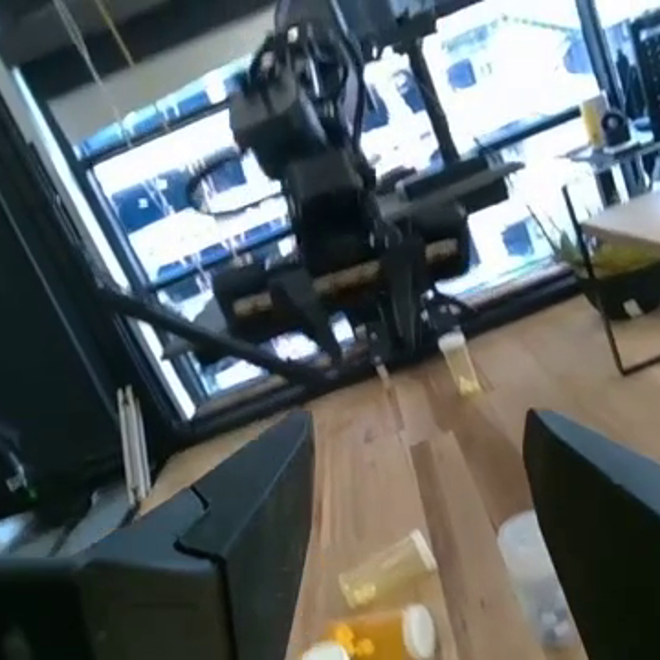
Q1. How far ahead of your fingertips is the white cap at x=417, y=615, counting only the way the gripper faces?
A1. 15.4 centimeters more.

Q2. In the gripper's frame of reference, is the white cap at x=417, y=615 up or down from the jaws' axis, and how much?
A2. It's 20.5 centimeters down in the gripper's frame.

